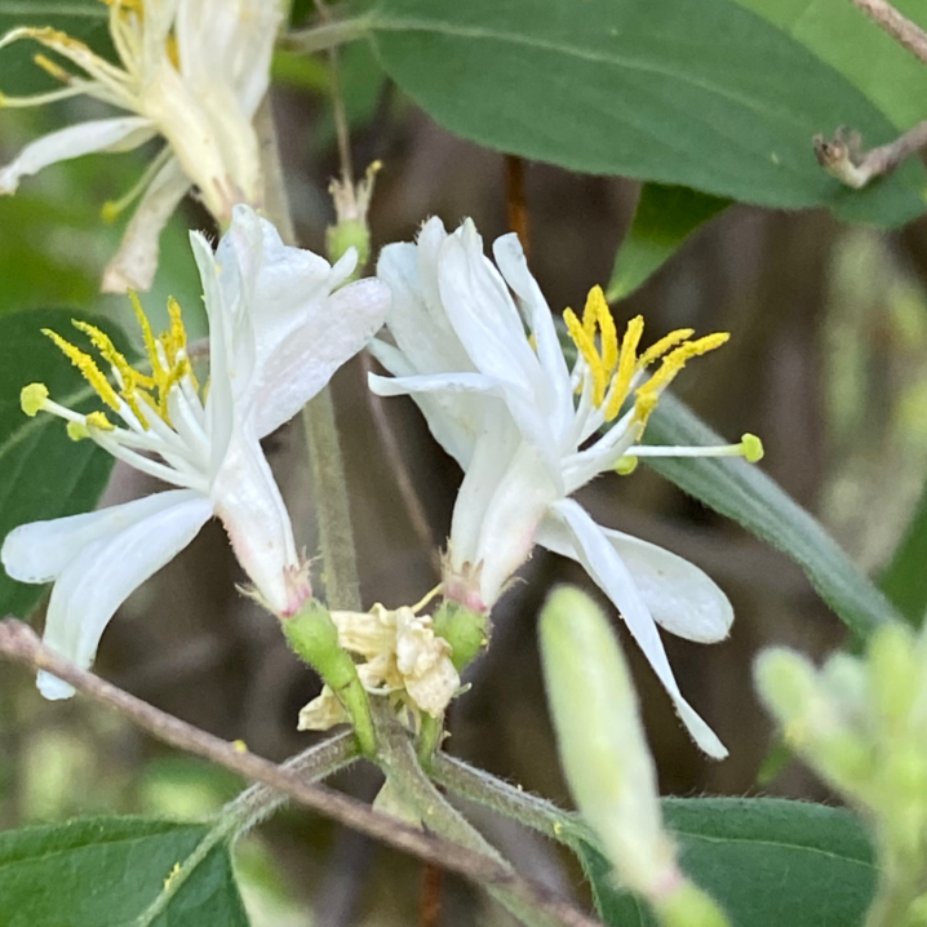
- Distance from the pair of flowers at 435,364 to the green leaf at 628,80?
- 3.1 centimeters.
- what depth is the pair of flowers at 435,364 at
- 12.9 centimeters.
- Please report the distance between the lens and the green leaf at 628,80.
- 14.6 centimeters.
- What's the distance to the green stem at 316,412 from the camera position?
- 14.2 centimeters.
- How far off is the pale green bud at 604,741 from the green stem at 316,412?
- 5.3 centimeters.
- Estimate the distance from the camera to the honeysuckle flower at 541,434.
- 12.1 centimeters.
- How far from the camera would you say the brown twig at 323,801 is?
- 10.4 centimeters.
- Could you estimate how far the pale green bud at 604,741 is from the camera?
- 9.4 centimeters.
